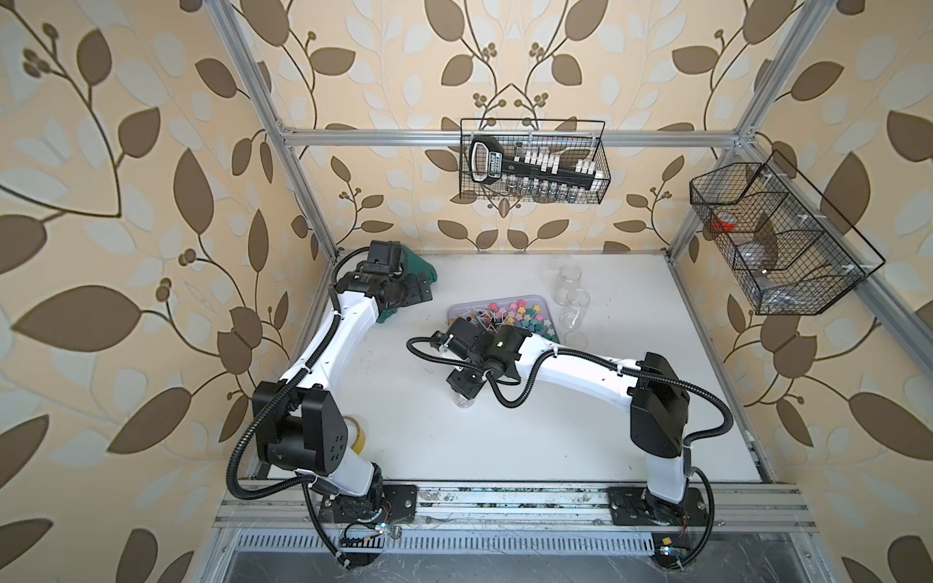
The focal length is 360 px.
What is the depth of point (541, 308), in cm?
107.6
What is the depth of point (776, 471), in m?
0.835
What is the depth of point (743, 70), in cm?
82.3
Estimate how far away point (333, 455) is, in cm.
46.5
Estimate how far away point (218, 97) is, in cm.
75.0
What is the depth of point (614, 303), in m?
1.097
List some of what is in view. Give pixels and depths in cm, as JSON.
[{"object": "clear jar of star candies", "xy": [570, 275], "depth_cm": 102.2}, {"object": "black socket set holder", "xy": [545, 174], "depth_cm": 84.1}, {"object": "red lidded jar in basket", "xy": [727, 223], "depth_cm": 82.7}]
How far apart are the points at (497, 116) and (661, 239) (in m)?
0.712
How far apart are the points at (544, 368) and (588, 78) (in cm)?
69.9
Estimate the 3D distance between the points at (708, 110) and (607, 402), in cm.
81.2
